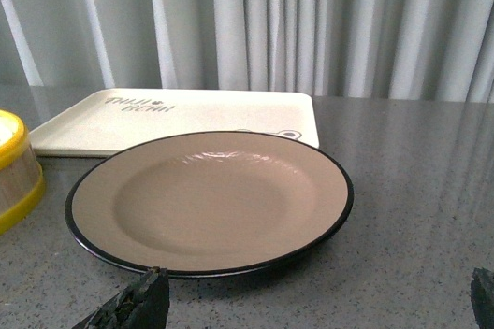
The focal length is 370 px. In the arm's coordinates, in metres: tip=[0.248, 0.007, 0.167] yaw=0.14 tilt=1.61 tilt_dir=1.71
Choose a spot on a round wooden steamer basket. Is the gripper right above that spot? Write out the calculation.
Round wooden steamer basket: pixel (12, 172)
Going straight down, the gripper lands: below the picture
Error right in the picture ≈ -0.252 m
Error up in the picture ≈ 0.223 m
Picture right, in the arm's axes = (cos(yaw), sin(yaw)) = (cos(0.14), sin(0.14)) = (0.990, 0.140)
Picture up, in the arm's axes = (-sin(yaw), cos(yaw)) = (-0.140, 0.990)
Move = error right × picture right + error up × picture up = -0.252 × (0.990, 0.140) + 0.223 × (-0.140, 0.990) = (-0.281, 0.185) m
Target = tip + move = (0.248, 0.007) + (-0.281, 0.185) = (-0.033, 0.192) m
Distance to move = √((-0.281)² + 0.185²) = 0.336 m
Lined up (within 0.02 m)? 0.336 ≥ 0.02, so no
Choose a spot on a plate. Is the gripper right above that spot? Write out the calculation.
Plate: pixel (210, 204)
Going straight down, the gripper lands: below the picture
Error right in the picture ≈ -0.075 m
Error up in the picture ≈ 0.218 m
Picture right, in the arm's axes = (cos(yaw), sin(yaw)) = (cos(0.14), sin(0.14)) = (0.990, 0.140)
Picture up, in the arm's axes = (-sin(yaw), cos(yaw)) = (-0.140, 0.990)
Move = error right × picture right + error up × picture up = -0.075 × (0.990, 0.140) + 0.218 × (-0.140, 0.990) = (-0.105, 0.205) m
Target = tip + move = (0.248, 0.007) + (-0.105, 0.205) = (0.143, 0.212) m
Distance to move = √((-0.105)² + 0.205²) = 0.230 m
Lined up (within 0.02 m)? 0.230 ≥ 0.02, so no
